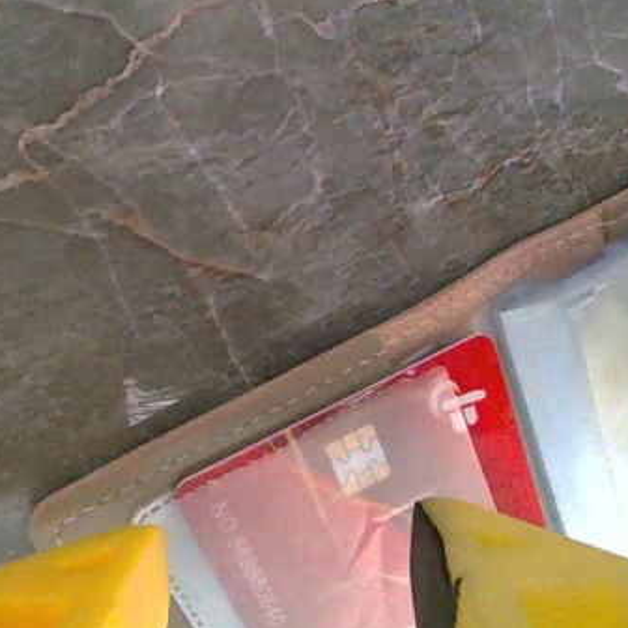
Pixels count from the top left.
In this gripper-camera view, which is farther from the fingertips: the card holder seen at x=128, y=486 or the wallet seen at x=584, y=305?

The wallet.

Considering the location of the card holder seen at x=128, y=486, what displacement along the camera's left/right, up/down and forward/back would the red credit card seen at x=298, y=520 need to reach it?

Left by 1.0 in, up by 0.3 in, back by 0.2 in.

